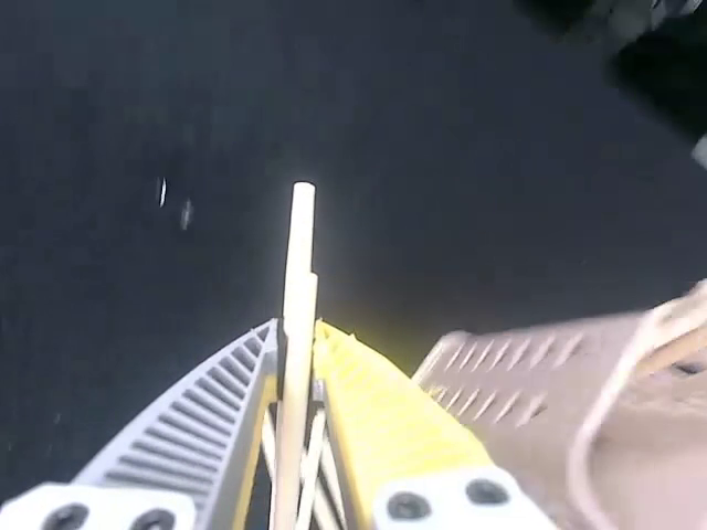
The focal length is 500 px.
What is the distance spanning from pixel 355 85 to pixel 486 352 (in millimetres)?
182

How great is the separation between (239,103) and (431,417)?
9.96 inches

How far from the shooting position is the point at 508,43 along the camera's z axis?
0.349 meters

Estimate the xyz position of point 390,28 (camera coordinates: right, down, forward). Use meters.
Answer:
(0.032, -0.152, 0.332)

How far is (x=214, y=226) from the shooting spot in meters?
0.284

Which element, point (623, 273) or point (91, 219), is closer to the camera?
point (91, 219)

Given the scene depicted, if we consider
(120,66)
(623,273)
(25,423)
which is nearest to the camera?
(25,423)

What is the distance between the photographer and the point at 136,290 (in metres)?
0.269

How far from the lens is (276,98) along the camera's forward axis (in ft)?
1.006

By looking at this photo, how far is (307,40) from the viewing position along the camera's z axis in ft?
1.043

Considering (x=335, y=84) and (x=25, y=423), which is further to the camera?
(x=335, y=84)

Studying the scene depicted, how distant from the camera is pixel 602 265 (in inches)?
13.11

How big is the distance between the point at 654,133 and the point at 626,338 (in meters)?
0.247

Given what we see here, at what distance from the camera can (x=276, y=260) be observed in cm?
28.8

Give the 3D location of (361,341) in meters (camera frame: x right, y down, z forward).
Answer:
(0.012, 0.048, 0.290)

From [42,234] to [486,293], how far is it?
25.3 cm

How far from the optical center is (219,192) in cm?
28.8

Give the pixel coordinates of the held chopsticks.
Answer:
(301,236)
